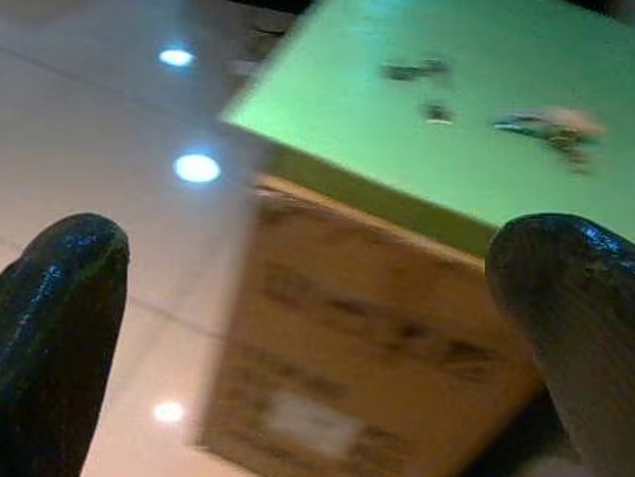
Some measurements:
1. Could you work out the distance between point (364, 62) and point (269, 444)? I need it in inches.
~19.3 inches
2. Which has the lower depth value, point (523, 189) or point (297, 47)?
point (523, 189)
3. camera to point (251, 246) distance pls
I need it in inches.
~21.8 inches
4. From the camera, how far is point (269, 444)? I need it in inches.
~31.2 inches
5. Please report the distance between the lens and point (364, 62). I need it in inches.
~24.5 inches
6. For my depth test, please say which of point (613, 360) and point (350, 138) is the farther object.
point (350, 138)
7. Using depth, how far is point (251, 246) from point (523, 189)? I need it in inches.
~9.5 inches
